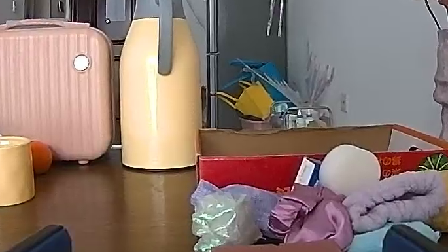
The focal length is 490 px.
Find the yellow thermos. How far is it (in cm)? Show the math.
Pixel: (159, 96)
Edge pixels: (119, 75), (200, 74)
Size in the image = sqrt((200 - 119)**2 + (75 - 74)**2) = 81 px
True size ~ 13.4 cm
Distance = focal length * true size / size in the image = 490 * 13.4 / 81 = 81.1 cm
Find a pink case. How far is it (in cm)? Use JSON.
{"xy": [29, 90], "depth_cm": 77.9}
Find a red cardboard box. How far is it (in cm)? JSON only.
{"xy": [250, 171], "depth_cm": 53.7}
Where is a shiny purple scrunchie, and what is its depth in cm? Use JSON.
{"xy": [306, 217], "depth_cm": 40.2}
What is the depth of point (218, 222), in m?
0.404
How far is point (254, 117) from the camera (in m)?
3.070
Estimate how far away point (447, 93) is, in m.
0.881
